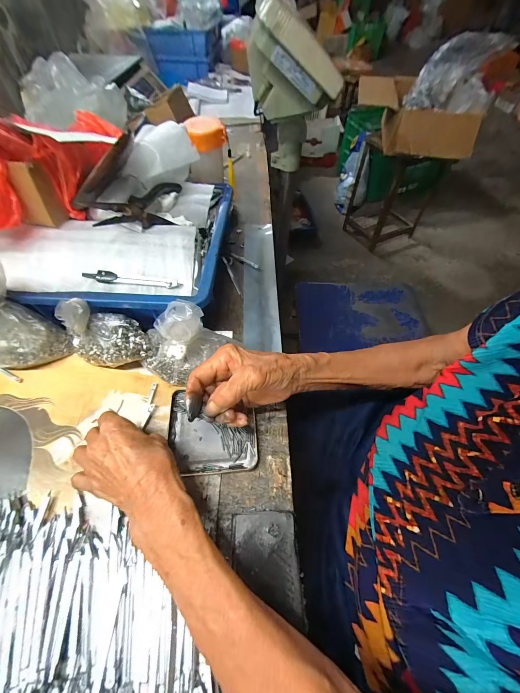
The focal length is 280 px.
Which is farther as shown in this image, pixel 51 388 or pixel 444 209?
pixel 444 209

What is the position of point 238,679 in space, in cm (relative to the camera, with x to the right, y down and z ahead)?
(-1.2, 18.5, 15.6)

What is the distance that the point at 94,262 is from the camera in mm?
345

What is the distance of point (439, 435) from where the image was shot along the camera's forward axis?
25.2 cm

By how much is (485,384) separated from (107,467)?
330 mm

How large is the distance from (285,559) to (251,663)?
9.1cm

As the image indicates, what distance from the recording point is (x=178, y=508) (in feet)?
0.67

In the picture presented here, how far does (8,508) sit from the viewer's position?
0.27m

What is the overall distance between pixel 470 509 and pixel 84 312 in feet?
1.33

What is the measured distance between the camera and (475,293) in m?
1.30

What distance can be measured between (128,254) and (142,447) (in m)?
0.24

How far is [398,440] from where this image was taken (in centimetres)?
28.0

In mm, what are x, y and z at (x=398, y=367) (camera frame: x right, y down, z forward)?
(161, 24, 327)

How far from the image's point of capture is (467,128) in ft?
3.19

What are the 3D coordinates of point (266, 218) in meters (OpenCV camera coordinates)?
(0.013, -0.250, 0.551)

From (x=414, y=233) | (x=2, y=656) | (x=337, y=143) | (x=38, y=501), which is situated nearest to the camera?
(x=2, y=656)

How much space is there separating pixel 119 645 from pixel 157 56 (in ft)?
6.17

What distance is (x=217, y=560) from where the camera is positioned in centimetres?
18.8

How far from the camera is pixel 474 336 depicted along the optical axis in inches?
10.82

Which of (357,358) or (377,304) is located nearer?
(357,358)

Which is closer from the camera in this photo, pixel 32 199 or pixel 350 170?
pixel 32 199

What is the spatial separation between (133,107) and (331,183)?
1.68 meters

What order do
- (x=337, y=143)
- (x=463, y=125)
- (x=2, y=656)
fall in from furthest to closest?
1. (x=337, y=143)
2. (x=463, y=125)
3. (x=2, y=656)
